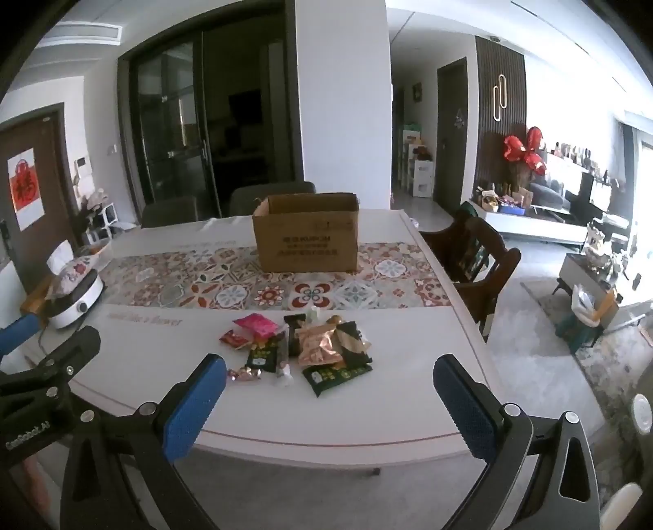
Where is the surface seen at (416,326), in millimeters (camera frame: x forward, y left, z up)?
(433, -156, -82)

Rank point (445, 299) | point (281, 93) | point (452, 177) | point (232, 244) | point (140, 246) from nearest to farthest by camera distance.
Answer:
point (445, 299) → point (232, 244) → point (140, 246) → point (281, 93) → point (452, 177)

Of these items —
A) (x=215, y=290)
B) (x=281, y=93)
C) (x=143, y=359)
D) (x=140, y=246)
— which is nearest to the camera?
(x=143, y=359)

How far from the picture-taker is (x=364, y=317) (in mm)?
460

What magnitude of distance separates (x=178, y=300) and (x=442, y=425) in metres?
0.587

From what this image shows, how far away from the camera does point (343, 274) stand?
0.580m

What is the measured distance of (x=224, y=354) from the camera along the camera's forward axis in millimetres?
392

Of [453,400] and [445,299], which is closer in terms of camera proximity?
[453,400]

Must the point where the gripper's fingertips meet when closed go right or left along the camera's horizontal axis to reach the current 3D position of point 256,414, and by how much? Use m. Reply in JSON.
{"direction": "left", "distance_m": 0.102}

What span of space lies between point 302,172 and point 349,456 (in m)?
1.638

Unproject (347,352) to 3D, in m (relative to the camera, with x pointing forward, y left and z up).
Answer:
(0.368, -0.026, -0.108)

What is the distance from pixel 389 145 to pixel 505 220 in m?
1.505

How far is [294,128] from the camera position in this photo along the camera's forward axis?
139.9 centimetres

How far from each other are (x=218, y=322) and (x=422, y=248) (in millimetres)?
554

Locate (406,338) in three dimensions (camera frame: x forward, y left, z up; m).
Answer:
(0.411, -0.130, -0.098)

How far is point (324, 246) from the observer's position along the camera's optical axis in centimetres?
55.1

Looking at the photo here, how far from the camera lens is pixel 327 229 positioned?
0.524 metres

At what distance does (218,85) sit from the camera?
1.311 meters

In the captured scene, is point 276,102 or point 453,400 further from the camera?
point 276,102

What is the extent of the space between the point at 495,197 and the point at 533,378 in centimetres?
176.8

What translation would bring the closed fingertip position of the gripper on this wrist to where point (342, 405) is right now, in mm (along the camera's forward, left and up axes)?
(185, -15, -134)

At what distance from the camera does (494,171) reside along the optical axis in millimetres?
2118

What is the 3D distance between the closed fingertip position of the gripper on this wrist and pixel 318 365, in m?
0.248

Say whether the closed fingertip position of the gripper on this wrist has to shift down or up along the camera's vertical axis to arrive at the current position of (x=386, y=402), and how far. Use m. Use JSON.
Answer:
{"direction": "down", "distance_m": 0.132}

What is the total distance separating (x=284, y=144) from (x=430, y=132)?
2.763 meters

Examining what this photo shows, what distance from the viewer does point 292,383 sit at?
1.129 ft

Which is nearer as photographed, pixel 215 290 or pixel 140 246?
pixel 215 290
